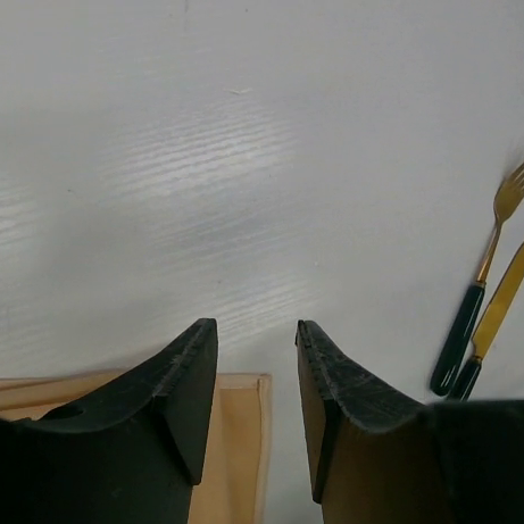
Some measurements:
end effector tip to the gold blade at pixel (499, 306) distance: 25.3cm
the fork at pixel (518, 182) offset left or right of the gripper: Right 18.5cm
fingertip-to-dark handle at pixel (458, 338) lateral offset: Right 13.9cm
distance from camera to the fork at pixel (518, 182): 32.2cm
fingertip plane to the dark handle at pixel (458, 338): 8.5cm
